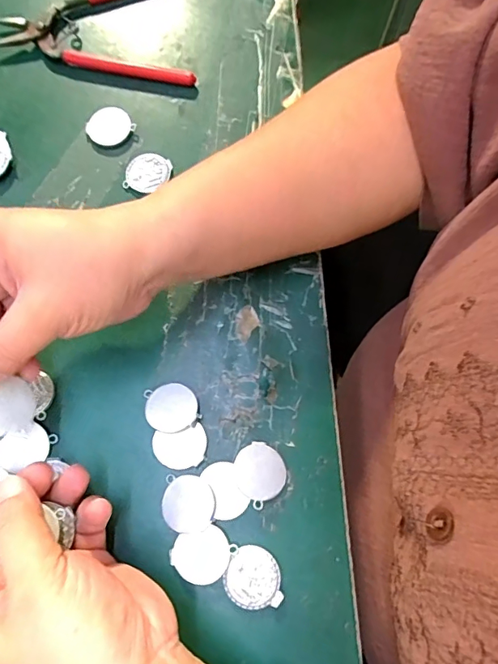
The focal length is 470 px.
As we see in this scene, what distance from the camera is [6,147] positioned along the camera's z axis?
311mm

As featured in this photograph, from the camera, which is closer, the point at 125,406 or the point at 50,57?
the point at 125,406

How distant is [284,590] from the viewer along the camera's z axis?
9.28 inches

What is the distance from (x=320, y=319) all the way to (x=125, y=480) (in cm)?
14.8

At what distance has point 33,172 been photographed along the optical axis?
0.315m

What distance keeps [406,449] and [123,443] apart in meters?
0.151

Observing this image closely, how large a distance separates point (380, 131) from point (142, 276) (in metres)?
0.149

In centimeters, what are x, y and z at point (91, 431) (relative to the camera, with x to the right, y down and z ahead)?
(-9.1, 5.7, 26.1)

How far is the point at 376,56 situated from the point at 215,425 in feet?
0.734

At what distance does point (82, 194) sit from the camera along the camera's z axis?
12.20 inches

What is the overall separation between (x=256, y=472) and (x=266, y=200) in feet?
0.470

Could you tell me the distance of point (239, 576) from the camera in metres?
0.236

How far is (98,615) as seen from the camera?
166 mm

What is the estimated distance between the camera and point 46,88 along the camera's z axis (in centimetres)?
33.5

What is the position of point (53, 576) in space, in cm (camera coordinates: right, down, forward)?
(-7.3, 9.2, 16.7)

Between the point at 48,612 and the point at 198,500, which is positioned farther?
the point at 198,500

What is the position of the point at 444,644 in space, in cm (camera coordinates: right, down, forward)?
(7.2, 11.5, 17.1)

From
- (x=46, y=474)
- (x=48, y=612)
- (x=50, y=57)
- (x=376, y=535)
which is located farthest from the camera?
(x=50, y=57)

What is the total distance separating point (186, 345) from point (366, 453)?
13.3 centimetres

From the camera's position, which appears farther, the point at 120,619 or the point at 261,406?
the point at 261,406

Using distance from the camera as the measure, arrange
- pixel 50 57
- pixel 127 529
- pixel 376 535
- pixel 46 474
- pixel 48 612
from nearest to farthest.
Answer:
pixel 48 612
pixel 46 474
pixel 127 529
pixel 376 535
pixel 50 57

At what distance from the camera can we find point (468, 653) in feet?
0.527

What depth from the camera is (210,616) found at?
233 millimetres
